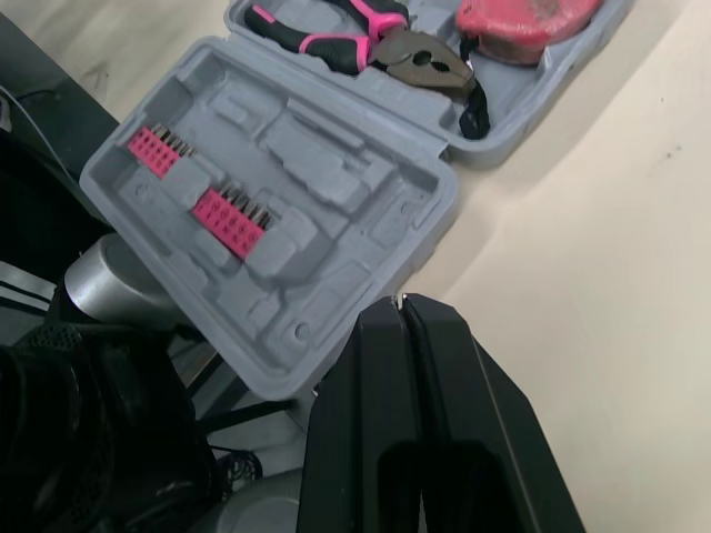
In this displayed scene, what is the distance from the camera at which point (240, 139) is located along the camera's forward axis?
0.253 meters

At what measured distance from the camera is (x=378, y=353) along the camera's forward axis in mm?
69

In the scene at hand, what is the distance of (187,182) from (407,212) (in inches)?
4.67

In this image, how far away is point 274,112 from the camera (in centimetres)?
24.9

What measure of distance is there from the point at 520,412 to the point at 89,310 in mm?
339

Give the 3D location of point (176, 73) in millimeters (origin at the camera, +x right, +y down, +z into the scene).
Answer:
(-113, -118, 263)

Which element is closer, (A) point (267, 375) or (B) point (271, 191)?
(A) point (267, 375)

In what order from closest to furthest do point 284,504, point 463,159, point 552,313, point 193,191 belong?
point 552,313 < point 463,159 < point 193,191 < point 284,504

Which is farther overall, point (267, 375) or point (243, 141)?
point (243, 141)

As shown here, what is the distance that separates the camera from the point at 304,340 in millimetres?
188

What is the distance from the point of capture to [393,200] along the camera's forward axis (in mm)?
199

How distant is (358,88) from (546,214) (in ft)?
0.359

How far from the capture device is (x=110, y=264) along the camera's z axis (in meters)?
0.320

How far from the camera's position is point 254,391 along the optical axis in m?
0.170

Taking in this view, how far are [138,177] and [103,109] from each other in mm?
110

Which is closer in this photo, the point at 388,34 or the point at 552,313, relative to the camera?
the point at 552,313

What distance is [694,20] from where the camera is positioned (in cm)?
18.6

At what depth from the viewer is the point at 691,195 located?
0.161 metres

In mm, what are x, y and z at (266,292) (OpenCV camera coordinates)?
(-43, 12, 200)

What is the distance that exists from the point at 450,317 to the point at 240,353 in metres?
0.125

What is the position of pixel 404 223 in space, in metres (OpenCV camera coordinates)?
(0.020, -0.019, 0.195)

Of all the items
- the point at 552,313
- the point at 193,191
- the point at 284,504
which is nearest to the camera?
the point at 552,313
